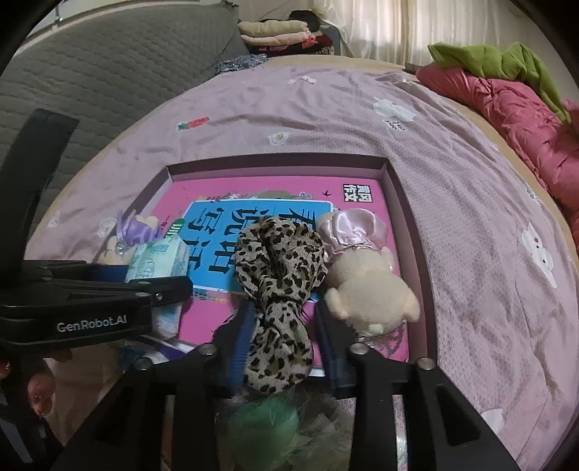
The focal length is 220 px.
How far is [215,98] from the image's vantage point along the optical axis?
0.49 meters

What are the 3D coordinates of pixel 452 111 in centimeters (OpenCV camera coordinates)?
(42.3, -34.7, 36.8)

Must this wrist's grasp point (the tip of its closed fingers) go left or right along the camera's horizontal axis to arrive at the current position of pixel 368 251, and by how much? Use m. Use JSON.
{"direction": "right", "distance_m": 0.053}

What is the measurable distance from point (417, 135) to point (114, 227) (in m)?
0.46

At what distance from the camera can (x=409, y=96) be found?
0.41 metres

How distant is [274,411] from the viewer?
90 mm

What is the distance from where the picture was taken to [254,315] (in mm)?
108

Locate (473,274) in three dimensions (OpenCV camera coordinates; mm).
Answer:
(177, 24, 154)

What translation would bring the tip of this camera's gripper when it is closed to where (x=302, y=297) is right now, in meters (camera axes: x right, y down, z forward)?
(0.008, -0.009, -0.007)

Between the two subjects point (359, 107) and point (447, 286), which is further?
point (359, 107)

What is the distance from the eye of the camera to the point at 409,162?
0.25 m

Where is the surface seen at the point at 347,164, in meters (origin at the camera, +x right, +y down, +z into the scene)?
(0.073, -0.099, 0.244)

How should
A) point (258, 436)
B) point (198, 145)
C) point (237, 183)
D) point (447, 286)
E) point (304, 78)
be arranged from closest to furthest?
point (258, 436)
point (447, 286)
point (237, 183)
point (198, 145)
point (304, 78)

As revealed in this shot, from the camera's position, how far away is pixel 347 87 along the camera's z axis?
456mm

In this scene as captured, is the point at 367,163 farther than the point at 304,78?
No

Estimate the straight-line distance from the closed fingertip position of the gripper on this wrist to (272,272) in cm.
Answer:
2.4

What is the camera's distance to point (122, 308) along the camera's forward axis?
7.5 cm

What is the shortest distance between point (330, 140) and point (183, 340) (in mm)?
304

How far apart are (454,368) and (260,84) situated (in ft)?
2.36

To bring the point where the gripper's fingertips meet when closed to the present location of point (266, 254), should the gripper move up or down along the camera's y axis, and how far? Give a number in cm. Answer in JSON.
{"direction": "up", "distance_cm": 3.2}

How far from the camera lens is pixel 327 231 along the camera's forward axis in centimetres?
15.7

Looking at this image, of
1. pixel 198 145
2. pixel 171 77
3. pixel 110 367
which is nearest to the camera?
pixel 110 367

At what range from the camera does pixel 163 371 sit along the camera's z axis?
0.06 m

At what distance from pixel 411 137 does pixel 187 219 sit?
1.151 feet

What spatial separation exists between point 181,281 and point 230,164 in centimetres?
18.0

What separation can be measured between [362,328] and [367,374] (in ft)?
0.17

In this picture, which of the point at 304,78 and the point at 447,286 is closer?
the point at 447,286
